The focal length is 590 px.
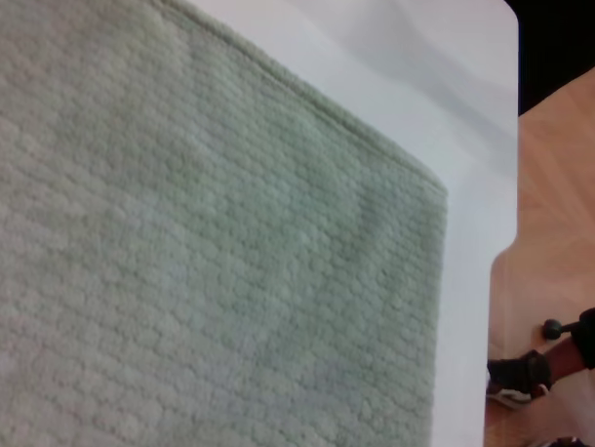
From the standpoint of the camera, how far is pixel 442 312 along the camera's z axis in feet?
1.065

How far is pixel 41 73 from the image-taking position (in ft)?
0.850

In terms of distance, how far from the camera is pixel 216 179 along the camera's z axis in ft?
0.927

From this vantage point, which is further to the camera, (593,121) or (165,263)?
(593,121)

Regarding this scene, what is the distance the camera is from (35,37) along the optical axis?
0.267 m

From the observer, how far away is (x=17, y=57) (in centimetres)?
25.6

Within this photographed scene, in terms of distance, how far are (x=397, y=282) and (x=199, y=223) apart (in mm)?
113

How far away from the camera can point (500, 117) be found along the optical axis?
0.487 metres

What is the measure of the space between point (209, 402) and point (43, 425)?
5.9 centimetres

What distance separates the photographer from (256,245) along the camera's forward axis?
275 mm

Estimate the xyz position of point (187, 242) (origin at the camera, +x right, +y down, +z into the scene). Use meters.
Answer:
(-0.047, 0.008, 0.255)

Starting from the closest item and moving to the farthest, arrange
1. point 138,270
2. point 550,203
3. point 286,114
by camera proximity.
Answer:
point 138,270, point 286,114, point 550,203

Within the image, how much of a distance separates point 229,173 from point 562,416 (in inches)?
58.48

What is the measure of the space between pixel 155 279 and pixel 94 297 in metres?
0.026

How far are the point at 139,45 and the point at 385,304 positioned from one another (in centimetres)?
18.0

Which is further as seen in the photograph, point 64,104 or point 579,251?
point 579,251

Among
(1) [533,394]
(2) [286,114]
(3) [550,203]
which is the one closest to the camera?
(2) [286,114]

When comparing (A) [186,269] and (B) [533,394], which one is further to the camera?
(B) [533,394]

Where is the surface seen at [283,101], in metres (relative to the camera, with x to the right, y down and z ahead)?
(-0.008, -0.069, 0.336)

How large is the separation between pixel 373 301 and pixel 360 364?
0.036m

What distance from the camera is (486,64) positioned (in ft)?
1.722

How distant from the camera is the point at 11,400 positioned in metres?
0.190

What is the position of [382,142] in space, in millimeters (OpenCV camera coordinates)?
(51, -49, 359)
